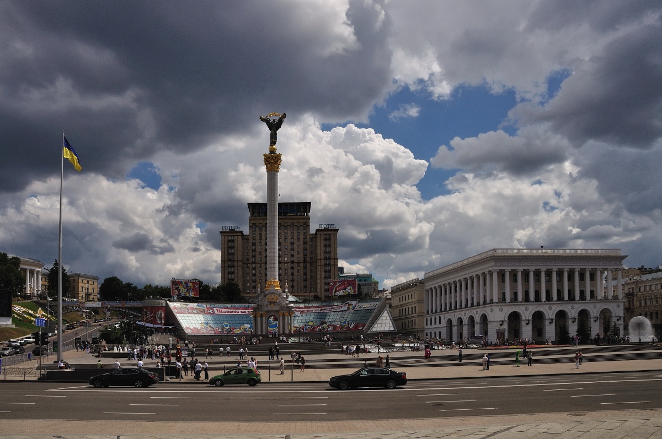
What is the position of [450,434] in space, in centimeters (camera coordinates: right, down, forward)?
(394, 710, 2067)

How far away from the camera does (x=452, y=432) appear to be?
21.0m

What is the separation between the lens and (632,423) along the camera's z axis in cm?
2130

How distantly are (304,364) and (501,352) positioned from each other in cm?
2477

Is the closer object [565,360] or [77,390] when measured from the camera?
[77,390]

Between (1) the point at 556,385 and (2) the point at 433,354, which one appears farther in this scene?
(2) the point at 433,354

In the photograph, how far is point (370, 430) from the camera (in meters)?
22.1

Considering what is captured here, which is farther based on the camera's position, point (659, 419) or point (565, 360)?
point (565, 360)

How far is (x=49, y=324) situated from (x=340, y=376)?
90.4 ft

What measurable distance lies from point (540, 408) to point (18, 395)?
92.4ft

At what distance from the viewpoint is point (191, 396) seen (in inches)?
1369

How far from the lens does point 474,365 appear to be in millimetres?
58594

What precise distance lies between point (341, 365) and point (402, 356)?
11.4 metres

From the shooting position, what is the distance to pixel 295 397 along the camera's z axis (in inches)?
1325

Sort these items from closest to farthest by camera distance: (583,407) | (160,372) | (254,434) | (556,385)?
(254,434)
(583,407)
(556,385)
(160,372)

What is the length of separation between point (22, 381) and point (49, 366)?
261 inches

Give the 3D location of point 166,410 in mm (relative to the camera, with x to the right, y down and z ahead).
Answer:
(-7475, 8690, 28422)

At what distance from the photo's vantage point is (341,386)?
38.1 meters

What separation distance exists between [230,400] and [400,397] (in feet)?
28.8

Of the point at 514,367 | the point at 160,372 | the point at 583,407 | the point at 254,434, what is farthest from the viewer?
the point at 514,367

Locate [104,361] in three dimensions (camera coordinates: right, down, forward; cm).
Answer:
(-2484, 1555, 6869)

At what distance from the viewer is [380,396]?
109 feet

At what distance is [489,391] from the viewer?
34812 mm
